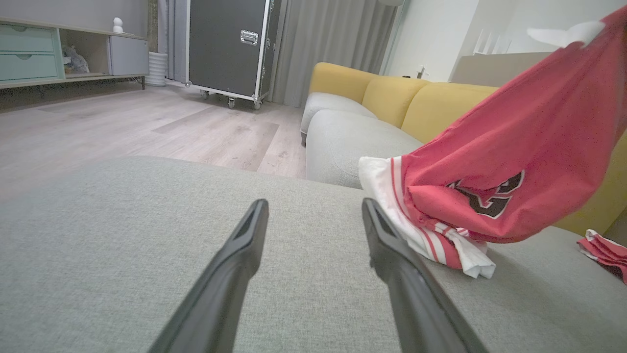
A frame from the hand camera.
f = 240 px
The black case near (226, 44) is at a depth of 2.20 m.
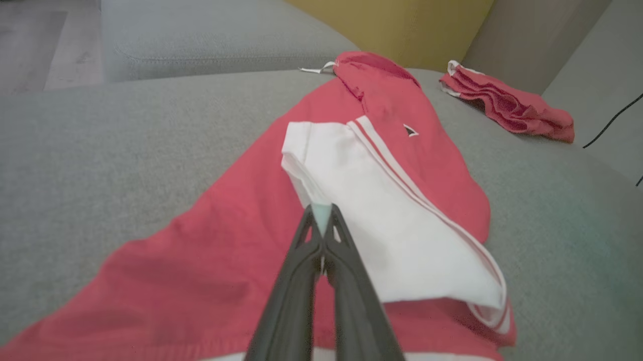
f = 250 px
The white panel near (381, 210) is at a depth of 0.13 m.
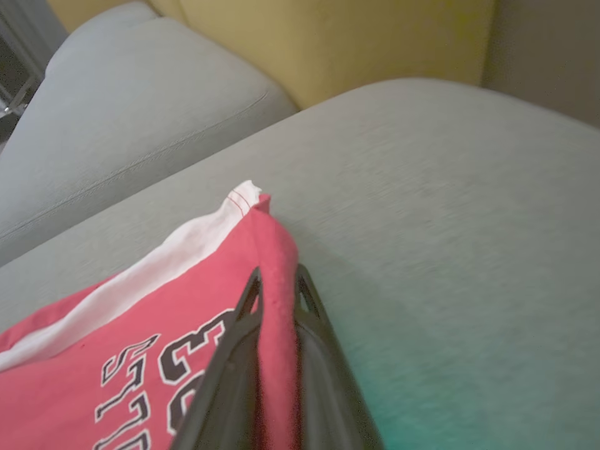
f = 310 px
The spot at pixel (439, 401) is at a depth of 0.12 m.
